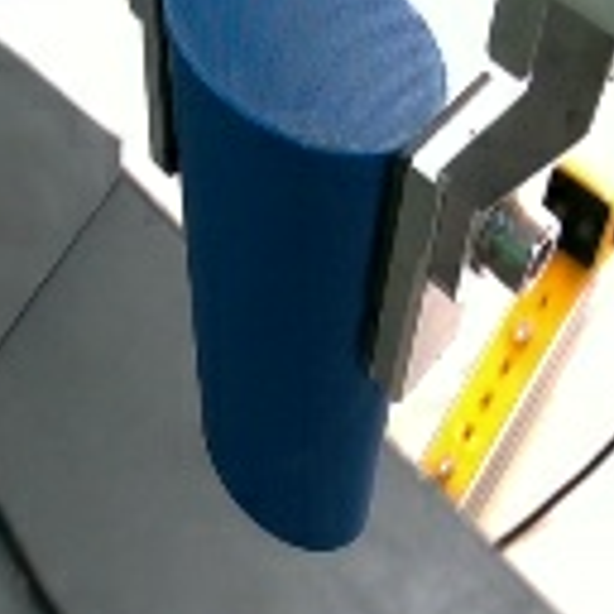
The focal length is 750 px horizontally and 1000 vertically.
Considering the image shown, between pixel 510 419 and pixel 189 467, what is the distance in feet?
0.679

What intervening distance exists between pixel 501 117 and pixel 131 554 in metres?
0.325

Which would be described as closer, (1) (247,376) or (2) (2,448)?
(1) (247,376)

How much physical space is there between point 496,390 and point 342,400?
1.200 feet

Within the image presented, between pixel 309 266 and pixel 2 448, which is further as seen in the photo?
pixel 2 448

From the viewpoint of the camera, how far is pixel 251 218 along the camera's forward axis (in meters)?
0.121

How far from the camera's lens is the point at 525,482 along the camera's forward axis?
51.0cm

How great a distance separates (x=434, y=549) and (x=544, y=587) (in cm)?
12.1

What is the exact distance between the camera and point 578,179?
456mm

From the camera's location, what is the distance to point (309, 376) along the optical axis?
137mm

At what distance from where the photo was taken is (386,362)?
129mm

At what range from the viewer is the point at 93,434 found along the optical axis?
43.1cm

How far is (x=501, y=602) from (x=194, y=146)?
1.059 feet

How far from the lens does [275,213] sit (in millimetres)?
119

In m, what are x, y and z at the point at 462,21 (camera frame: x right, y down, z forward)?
(0.117, -0.161, 0.594)

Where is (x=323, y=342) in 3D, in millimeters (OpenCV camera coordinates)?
(3, 5, 133)

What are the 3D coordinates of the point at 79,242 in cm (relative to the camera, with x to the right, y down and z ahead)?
(-16.6, -3.5, 53.9)

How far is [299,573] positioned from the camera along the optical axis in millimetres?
389

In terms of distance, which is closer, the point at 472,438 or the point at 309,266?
the point at 309,266

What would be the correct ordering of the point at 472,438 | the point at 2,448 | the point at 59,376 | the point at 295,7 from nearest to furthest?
the point at 295,7
the point at 2,448
the point at 59,376
the point at 472,438

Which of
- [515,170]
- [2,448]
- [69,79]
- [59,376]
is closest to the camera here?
[515,170]

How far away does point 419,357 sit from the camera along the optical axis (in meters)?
0.129

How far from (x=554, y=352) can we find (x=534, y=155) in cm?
40.6
